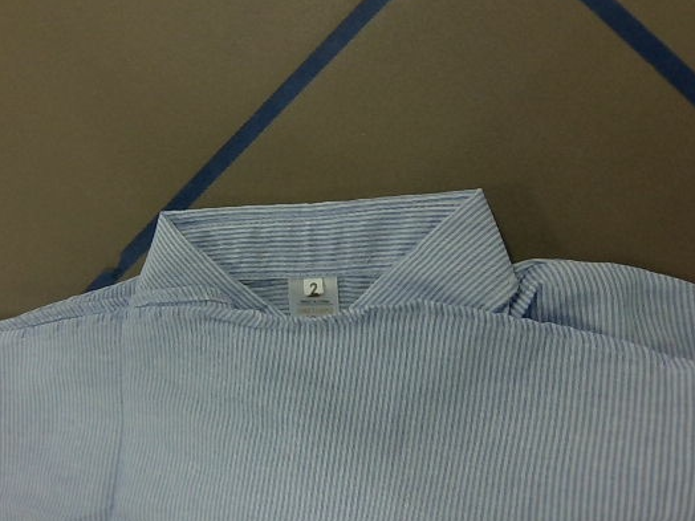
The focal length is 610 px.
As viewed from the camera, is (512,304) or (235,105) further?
(235,105)

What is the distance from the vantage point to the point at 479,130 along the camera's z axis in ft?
0.929

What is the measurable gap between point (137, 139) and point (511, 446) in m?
0.239

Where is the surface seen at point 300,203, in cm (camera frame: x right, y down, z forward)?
(-2.3, -2.8, 30.2)

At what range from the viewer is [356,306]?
0.893 feet

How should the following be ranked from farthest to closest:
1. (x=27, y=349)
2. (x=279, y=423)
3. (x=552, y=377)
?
(x=27, y=349) > (x=279, y=423) > (x=552, y=377)

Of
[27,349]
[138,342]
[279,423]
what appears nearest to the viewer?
[279,423]

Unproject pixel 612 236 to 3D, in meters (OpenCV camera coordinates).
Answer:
(0.115, -0.010, 0.268)

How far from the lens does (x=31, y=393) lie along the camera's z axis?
1.052 feet

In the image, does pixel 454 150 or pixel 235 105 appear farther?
pixel 235 105

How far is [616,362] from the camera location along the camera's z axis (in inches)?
9.61

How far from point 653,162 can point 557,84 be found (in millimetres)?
53

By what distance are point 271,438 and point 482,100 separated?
18.0 cm

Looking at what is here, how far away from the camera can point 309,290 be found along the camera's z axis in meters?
0.290

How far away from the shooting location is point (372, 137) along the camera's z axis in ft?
0.970

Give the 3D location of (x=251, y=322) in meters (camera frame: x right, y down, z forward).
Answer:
(-0.044, 0.028, 0.281)

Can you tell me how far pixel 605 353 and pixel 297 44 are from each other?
202 millimetres

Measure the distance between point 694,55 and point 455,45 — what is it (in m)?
0.101

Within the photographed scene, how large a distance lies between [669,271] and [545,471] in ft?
0.326

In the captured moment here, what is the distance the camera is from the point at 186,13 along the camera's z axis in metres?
0.320

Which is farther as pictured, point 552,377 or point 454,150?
point 454,150

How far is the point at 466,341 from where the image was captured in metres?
0.256

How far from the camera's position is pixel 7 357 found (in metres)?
0.328
